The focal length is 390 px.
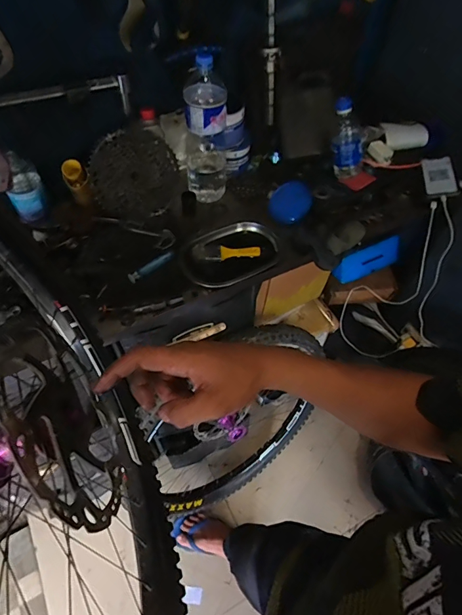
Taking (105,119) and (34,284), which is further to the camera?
(105,119)

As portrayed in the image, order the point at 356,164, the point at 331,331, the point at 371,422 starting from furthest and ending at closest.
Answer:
1. the point at 331,331
2. the point at 356,164
3. the point at 371,422

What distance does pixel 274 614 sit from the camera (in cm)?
50.7

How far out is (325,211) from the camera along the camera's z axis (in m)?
0.898

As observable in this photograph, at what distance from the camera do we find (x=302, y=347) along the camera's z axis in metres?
1.072

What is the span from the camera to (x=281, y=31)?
0.887 metres

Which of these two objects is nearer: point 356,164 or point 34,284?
point 34,284

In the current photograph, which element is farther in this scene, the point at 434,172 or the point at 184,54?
the point at 434,172

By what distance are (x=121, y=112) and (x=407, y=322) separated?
3.641 feet

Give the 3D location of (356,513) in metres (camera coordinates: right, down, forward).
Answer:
(0.425, 0.699, 1.338)

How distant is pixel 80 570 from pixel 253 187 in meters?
1.278

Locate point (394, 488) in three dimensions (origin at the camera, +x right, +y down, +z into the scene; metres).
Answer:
(0.502, 0.554, 1.207)

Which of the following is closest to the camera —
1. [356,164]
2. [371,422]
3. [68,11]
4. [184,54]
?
[371,422]

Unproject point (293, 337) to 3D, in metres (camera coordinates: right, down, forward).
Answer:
(0.160, 0.079, 1.014)

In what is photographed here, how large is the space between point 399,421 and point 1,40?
0.849m

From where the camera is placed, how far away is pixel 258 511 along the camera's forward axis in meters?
1.334

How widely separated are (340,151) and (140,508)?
0.823 m

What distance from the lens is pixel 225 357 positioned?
37.4 centimetres

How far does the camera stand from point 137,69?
0.796 metres

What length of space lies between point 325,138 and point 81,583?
1.462 meters

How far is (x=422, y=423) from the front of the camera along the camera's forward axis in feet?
1.312

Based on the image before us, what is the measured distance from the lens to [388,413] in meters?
0.407

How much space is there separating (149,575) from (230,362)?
0.338 metres
